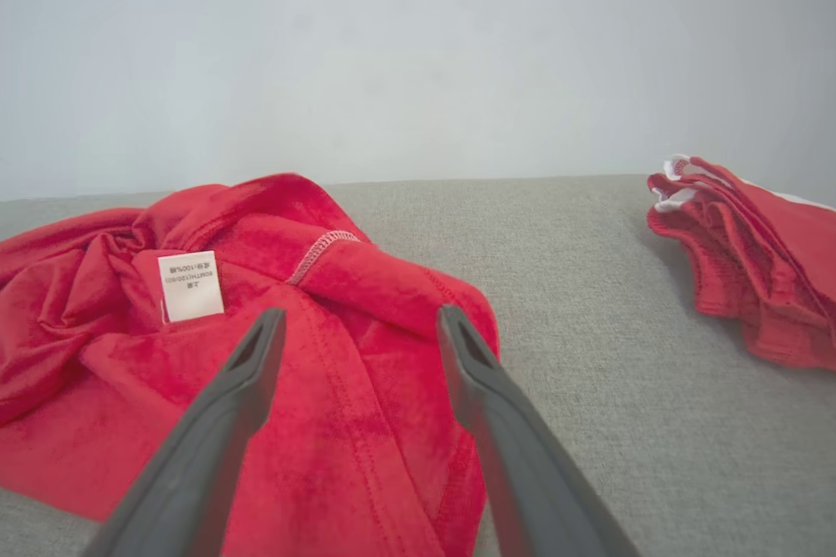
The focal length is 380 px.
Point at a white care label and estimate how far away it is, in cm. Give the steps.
Location: (190, 275)
Edge pixels: (185, 254), (196, 317)
Size in pixels = √((196 − 185)² + (317 − 254)²) = 64 px
Actual size ≈ 3.2 cm
Depth = focal length × actual size / size in pixels = 380 × 3.2 / 64 = 19.0 cm
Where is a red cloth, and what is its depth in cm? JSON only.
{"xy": [49, 380], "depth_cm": 18.4}
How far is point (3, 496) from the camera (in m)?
0.163
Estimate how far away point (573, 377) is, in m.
0.185
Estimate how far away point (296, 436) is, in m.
0.163
